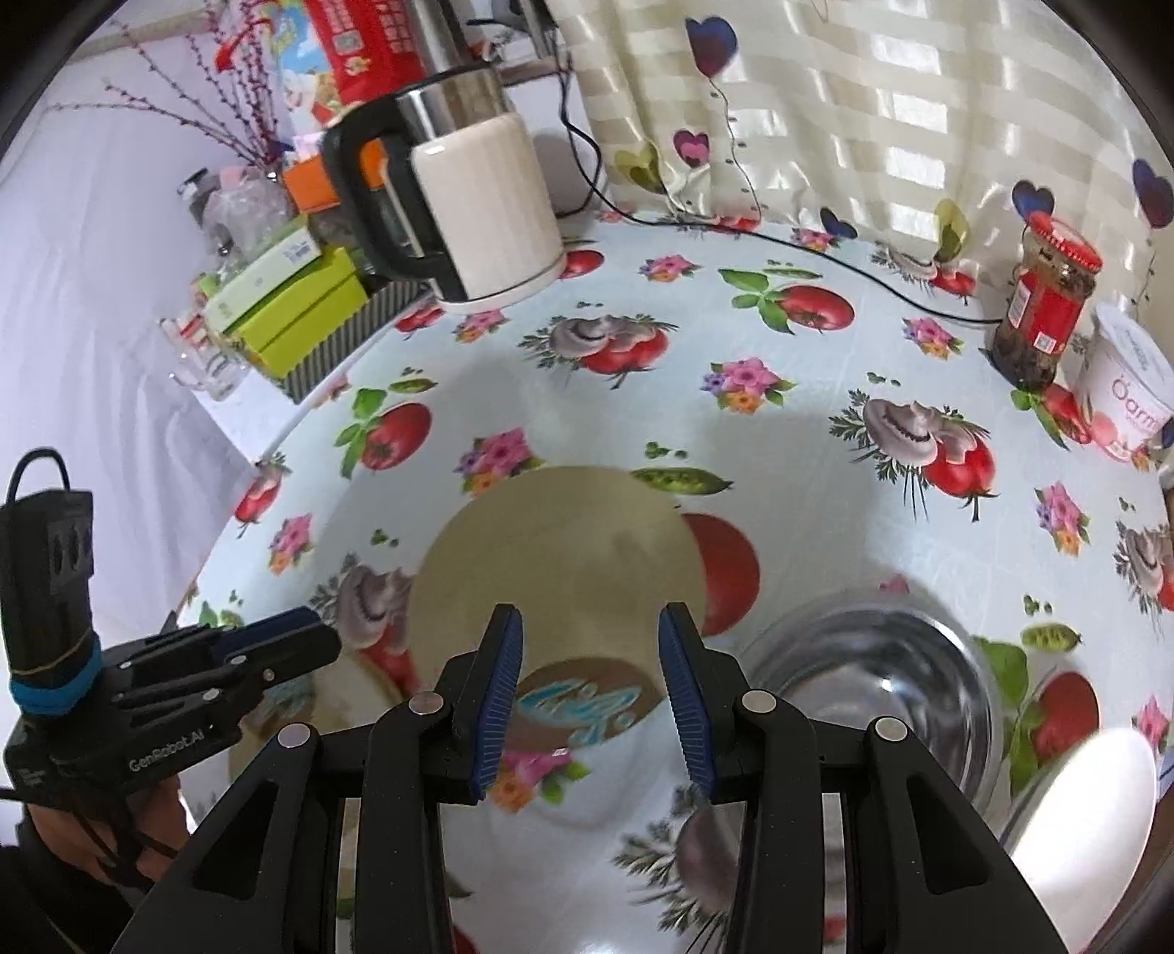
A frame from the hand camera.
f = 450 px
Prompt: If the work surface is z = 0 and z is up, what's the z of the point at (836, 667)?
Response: 2.3 centimeters

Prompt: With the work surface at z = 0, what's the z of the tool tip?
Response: 8.3 centimeters

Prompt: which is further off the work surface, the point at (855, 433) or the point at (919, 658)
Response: The point at (919, 658)

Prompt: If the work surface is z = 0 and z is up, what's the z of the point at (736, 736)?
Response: 12.0 centimeters

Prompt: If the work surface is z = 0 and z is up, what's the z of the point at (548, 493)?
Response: 1.5 centimeters

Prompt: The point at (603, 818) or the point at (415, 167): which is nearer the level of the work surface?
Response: The point at (603, 818)

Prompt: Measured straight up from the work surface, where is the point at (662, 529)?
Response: 1.7 centimeters

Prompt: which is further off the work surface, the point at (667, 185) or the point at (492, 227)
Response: The point at (492, 227)

